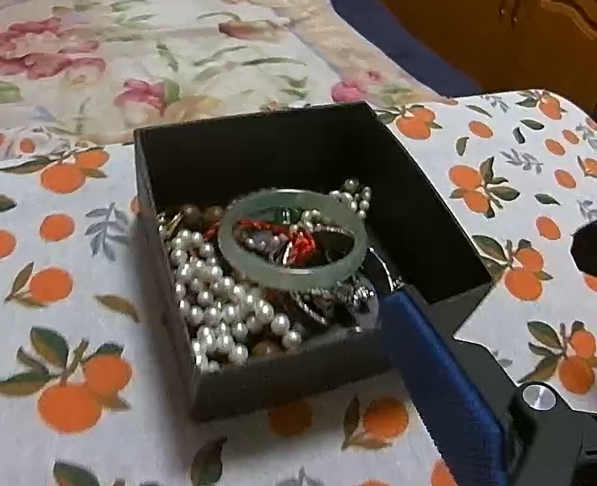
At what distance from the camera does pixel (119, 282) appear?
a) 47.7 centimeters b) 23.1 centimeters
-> b)
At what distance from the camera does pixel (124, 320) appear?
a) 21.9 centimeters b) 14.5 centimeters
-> a)
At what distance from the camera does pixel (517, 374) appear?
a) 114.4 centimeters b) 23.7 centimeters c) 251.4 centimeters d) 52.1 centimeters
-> b)
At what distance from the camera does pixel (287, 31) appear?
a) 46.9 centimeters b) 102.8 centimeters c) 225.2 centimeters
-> b)
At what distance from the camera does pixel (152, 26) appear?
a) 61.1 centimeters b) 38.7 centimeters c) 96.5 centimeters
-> c)
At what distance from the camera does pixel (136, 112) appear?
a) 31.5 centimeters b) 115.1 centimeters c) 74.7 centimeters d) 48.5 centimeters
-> c)
